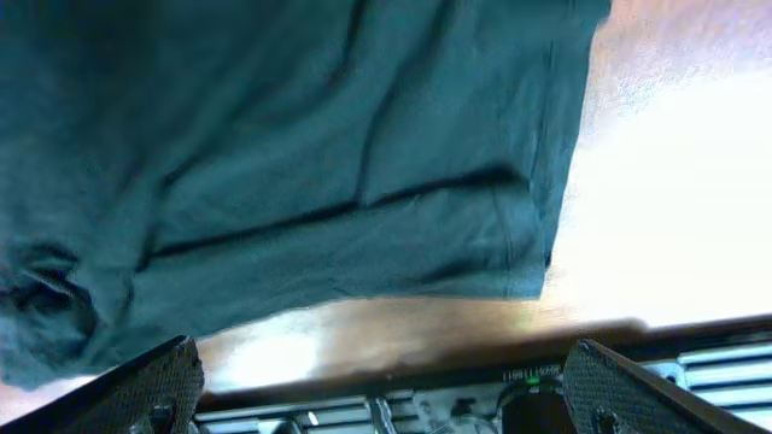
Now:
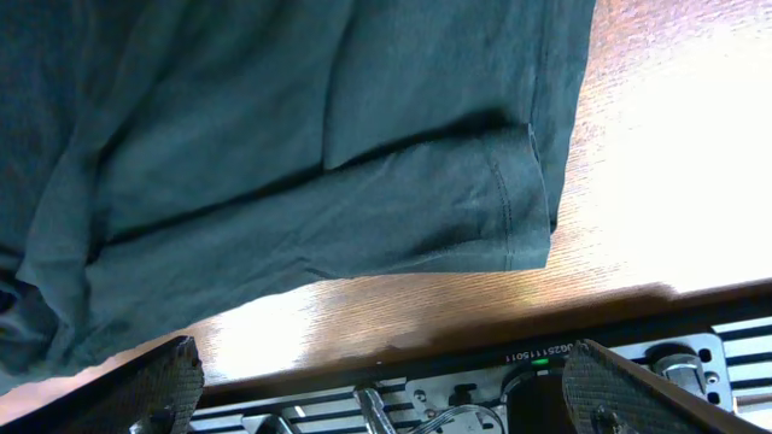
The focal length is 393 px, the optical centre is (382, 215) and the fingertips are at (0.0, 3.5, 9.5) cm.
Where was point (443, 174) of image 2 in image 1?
[458, 215]
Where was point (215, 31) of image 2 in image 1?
[279, 87]
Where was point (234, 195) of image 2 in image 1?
[277, 220]
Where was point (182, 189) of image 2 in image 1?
[232, 212]
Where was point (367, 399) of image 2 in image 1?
[377, 408]
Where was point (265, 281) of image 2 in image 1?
[293, 295]
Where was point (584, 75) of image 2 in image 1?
[576, 144]
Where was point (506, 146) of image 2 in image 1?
[511, 195]
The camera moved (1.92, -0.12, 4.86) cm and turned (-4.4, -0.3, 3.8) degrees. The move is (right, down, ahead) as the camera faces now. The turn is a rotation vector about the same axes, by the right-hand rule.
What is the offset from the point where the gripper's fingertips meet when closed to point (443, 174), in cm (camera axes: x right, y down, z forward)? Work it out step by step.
In image 1: (458, 215)
Lens distortion: small
Without the rotation = (458, 215) rotated by (4.4, 0.3, -3.8) degrees = (459, 180)
Parallax in x = 459 - 443 = 16 px
Pixels from centre = 459 - 382 = 77 px
Depth = (focal length · move right - pixels from centre · move ahead) / parallax = (393 · 1.92 - 77 · 4.86) / 16 = (754.56 - 374.22) / 16 = 380.34 / 16 = 23.8 cm
Right of the camera = (x - centre x) · depth / focal length = (443 - 382) · 23.8 / 393 = 3.7 cm
Down from the camera = (y - centre y) · depth / focal length = (174 - 215) · 23.8 / 393 = -2.5 cm
From the fingertips = (right, down, depth) - fingertips = (3.7, -2.5, 23.8) - (0.0, 3.5, 9.5) = (3.7, -6.0, 14.3) cm
If I closed now, would that point be between the fingertips? no
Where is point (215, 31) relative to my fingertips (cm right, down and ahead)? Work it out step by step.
In image 1: (279, 87)
Lens distortion: small
Without the rotation = (279, 87) rotated by (4.4, 0.3, -3.8) degrees = (269, 60)
Parallax in x = 269 - 215 = 54 px
Pixels from centre = 269 - 382 = -113 px
Depth = (focal length · move right - pixels from centre · move ahead) / parallax = (393 · 1.92 - (-113) · 4.86) / 54 = (754.56 - (-549.18)) / 54 = 1303.74 / 54 = 24.1 cm
Right of the camera ≈ -10.4 cm
Down from the camera ≈ -11.4 cm
From the fingertips = (right, down, depth) - fingertips = (-10.4, -11.4, 24.1) - (0.0, 3.5, 9.5) = (-10.4, -14.9, 14.6) cm
If I closed now, would that point be between the fingertips? no
